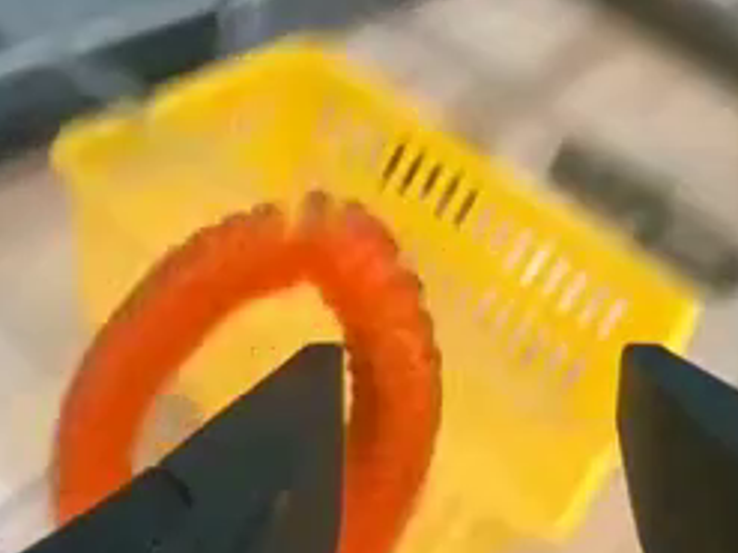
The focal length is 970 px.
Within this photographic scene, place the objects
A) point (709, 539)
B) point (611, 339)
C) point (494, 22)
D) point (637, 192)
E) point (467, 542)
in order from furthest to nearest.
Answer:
point (494, 22), point (637, 192), point (611, 339), point (467, 542), point (709, 539)

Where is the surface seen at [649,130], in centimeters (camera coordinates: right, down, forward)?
(14.7, -7.7, 49.9)

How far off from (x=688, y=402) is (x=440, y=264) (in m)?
0.235

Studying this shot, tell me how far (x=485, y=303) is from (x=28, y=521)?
0.153 m

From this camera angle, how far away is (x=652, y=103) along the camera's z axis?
1.725 ft

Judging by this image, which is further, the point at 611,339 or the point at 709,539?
the point at 611,339

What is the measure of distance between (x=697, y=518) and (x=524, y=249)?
0.223 m

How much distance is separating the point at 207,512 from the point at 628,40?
1.846 ft

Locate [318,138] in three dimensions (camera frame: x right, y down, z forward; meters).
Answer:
(-0.017, -0.047, 0.328)

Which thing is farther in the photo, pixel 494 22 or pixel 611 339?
pixel 494 22

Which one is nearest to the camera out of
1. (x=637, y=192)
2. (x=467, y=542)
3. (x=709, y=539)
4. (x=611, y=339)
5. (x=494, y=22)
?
(x=709, y=539)

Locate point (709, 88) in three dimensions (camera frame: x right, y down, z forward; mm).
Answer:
(206, -114, 571)

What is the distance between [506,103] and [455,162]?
0.561ft

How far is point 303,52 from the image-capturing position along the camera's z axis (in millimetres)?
317

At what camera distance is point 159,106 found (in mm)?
282

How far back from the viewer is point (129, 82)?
0.364 m

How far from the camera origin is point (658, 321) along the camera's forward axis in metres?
0.285

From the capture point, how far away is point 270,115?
0.319 metres

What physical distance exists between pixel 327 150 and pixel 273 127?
0.020 meters

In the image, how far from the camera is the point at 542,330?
309 millimetres

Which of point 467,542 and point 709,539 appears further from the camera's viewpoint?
point 467,542

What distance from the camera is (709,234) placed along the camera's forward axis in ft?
1.387

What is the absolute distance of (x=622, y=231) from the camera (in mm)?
406
